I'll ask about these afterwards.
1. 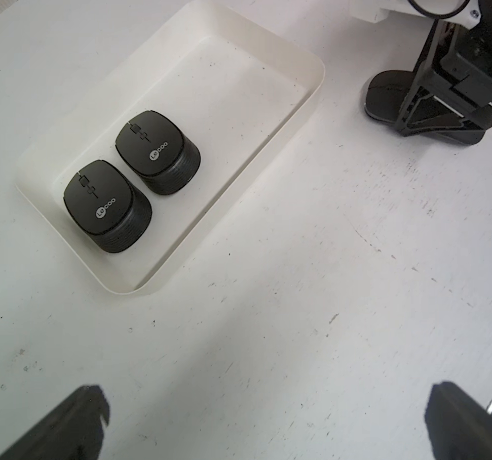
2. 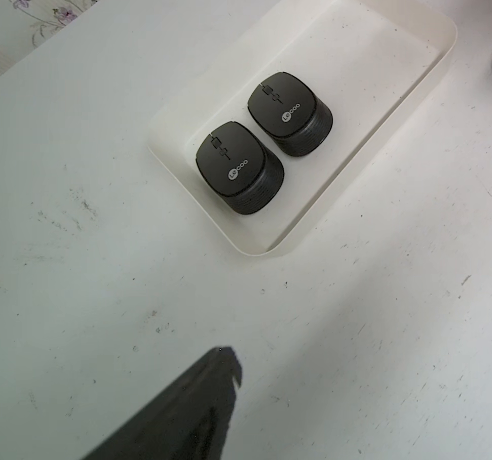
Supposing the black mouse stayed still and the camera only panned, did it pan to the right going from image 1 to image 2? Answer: no
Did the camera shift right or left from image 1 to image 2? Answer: left
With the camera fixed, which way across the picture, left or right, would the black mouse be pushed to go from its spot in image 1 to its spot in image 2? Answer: right
